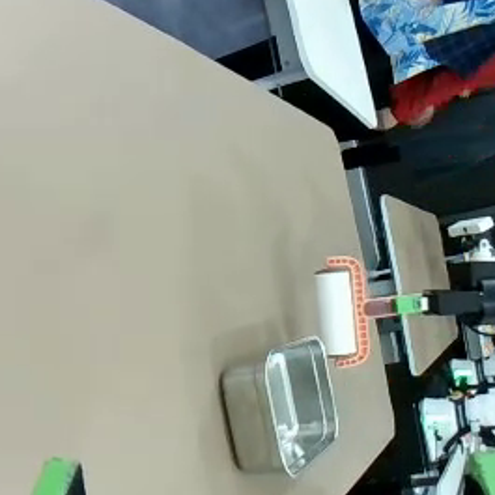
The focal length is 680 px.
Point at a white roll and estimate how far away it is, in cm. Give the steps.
Pixel: (337, 303)
Edge pixels: (333, 269), (340, 355)
Apparent size = sqrt((340 - 333)**2 + (355 - 269)**2) = 86 px
Actual size ~ 10.3 cm
Distance = focal length * actual size / apparent size = 680 * 10.3 / 86 = 81.4 cm
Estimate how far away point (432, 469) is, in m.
2.119
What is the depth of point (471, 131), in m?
2.246
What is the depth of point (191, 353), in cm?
61.7
